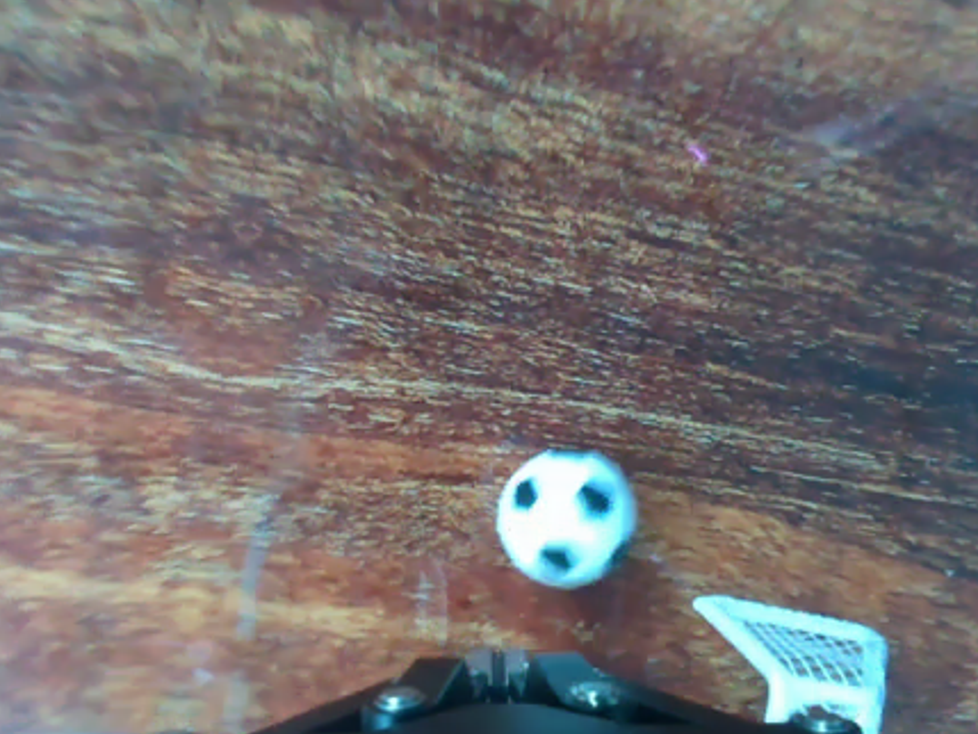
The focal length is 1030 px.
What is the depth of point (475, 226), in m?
0.28
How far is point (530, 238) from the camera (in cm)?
28.4
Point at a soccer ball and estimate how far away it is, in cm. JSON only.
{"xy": [568, 507], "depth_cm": 27.2}
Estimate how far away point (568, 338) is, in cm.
28.8
